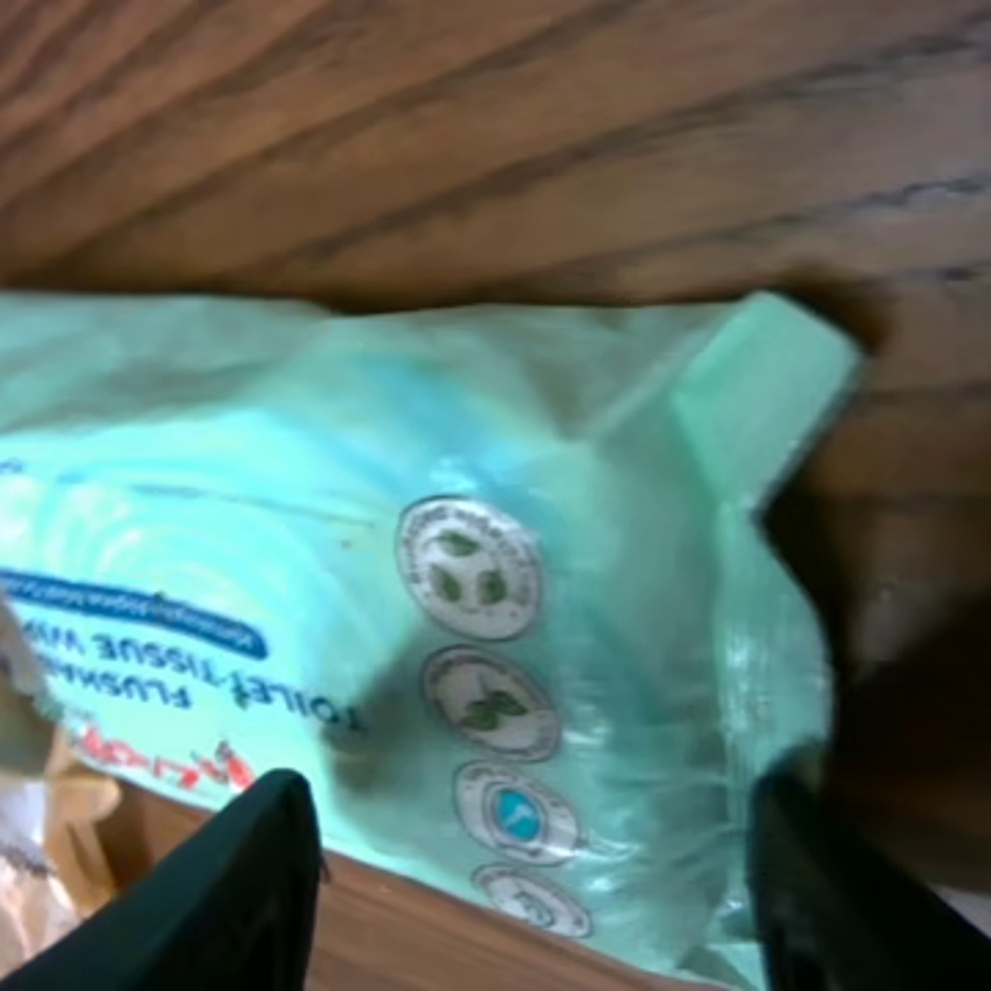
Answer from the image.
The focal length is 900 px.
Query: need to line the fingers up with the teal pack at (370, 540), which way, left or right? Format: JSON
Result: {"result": "left"}
